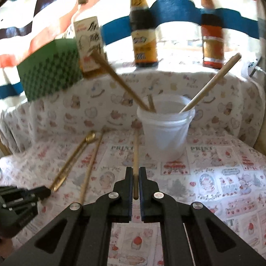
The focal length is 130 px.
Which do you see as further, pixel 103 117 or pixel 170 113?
pixel 103 117

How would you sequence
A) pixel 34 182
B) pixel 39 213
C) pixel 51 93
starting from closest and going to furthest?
pixel 39 213, pixel 34 182, pixel 51 93

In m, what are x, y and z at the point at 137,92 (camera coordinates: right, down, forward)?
(0.009, -0.089, 0.268)

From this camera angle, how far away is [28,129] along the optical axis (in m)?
0.372

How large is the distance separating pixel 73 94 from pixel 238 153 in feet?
1.367

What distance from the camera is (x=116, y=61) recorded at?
1.097ft

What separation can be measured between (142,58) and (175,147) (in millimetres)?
210

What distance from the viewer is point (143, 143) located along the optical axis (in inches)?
11.19

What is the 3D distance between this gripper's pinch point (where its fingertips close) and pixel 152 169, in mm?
99

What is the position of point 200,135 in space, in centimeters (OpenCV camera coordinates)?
(16.7, 0.5, 27.8)

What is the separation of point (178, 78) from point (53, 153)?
1.202ft

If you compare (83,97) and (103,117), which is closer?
(83,97)

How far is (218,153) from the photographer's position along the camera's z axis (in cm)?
21.9

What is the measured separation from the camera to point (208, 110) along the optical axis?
270mm

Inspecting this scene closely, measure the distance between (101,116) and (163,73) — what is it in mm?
182

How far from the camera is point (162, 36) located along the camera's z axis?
0.206m

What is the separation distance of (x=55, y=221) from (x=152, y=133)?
17.4 cm

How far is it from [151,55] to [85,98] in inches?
7.46

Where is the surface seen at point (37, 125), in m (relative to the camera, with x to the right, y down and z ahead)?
(-0.335, -0.031, 0.349)

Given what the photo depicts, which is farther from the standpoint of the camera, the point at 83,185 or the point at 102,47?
the point at 102,47

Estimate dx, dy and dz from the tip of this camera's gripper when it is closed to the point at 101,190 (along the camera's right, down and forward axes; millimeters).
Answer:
(-58, 55, 66)

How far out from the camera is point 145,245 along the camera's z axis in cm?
11.1

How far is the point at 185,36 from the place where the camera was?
18.2 cm

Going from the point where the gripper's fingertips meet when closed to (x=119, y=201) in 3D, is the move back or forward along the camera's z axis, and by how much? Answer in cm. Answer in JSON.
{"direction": "back", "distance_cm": 5.9}

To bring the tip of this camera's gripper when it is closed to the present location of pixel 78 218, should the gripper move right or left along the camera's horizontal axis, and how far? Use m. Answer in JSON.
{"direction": "left", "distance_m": 0.032}

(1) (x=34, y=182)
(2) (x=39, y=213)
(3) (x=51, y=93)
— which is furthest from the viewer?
(3) (x=51, y=93)

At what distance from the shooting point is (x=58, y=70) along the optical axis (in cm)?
22.6
